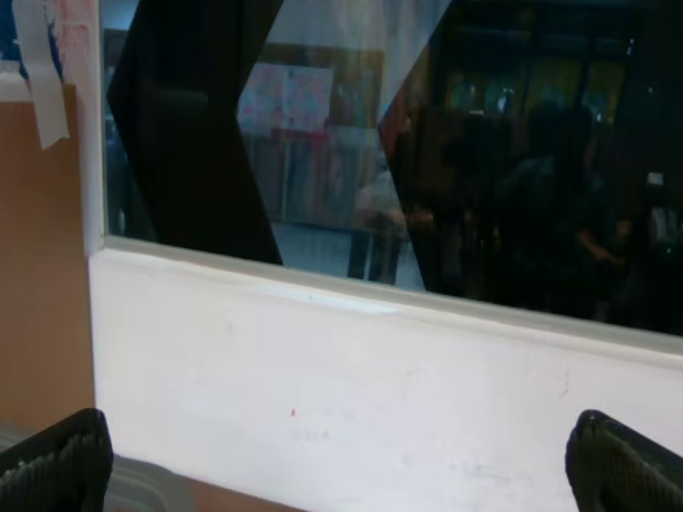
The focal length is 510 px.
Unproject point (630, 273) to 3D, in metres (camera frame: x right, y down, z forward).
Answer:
(0.361, 0.022, 0.629)

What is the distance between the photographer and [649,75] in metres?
0.576

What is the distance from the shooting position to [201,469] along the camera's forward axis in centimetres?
82.4

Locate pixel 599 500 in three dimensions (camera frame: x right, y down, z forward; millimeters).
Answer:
(44, 42, 85)

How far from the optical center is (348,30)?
2.110ft

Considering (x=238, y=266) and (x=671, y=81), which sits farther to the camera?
(x=238, y=266)

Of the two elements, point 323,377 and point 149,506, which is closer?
point 149,506

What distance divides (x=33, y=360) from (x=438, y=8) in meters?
0.709

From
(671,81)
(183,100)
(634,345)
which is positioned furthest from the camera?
(183,100)

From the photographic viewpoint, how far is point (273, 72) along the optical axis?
680mm

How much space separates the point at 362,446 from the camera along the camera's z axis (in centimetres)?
74.1

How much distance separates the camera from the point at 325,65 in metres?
0.661

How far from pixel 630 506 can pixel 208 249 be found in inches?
28.85

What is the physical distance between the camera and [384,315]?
0.686 meters

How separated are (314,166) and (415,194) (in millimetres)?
144

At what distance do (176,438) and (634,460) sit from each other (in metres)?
0.854

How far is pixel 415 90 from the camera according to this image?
641 millimetres

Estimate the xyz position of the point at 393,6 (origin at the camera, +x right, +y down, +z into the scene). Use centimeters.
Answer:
(6.4, -30.8, 62.4)

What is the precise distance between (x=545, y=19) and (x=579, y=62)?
6.4cm

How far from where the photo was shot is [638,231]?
61.6 centimetres

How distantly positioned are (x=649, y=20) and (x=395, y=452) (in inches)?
24.91

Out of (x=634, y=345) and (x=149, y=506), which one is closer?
(x=149, y=506)

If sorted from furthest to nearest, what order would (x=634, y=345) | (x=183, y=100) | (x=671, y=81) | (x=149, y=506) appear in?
1. (x=183, y=100)
2. (x=634, y=345)
3. (x=671, y=81)
4. (x=149, y=506)
